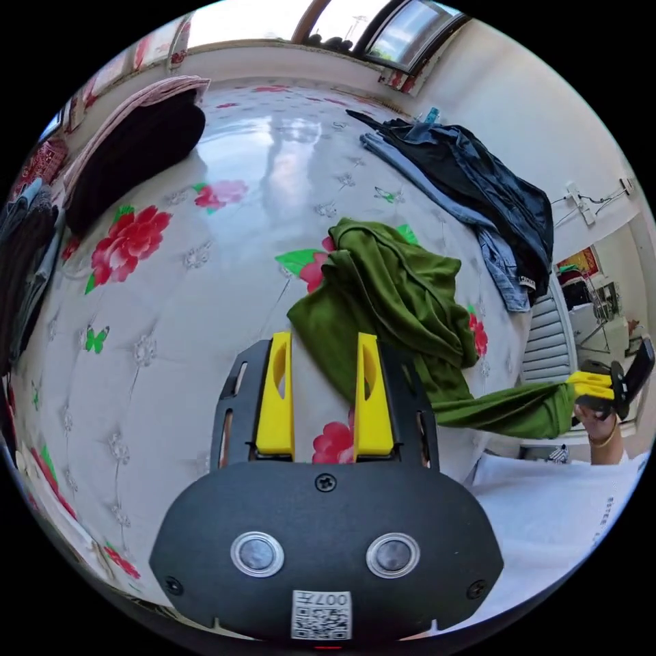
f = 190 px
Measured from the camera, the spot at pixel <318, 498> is 4.2 centimeters away.
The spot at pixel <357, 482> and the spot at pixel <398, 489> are 1.2 centimeters apart.
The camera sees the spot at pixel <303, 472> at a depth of 4.8 centimeters.
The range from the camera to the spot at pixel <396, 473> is 4.7 centimeters.
